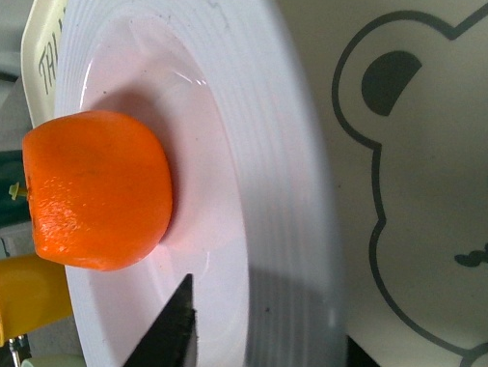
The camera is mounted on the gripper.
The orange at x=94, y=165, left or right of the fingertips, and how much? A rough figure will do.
5 cm left
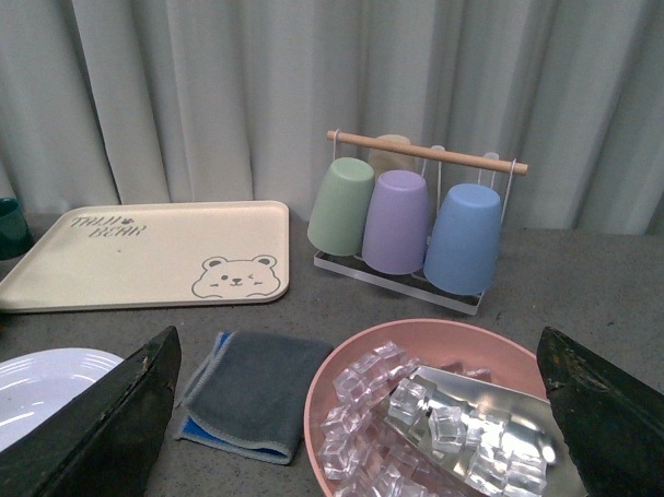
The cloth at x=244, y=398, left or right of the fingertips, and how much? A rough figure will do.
8 cm left
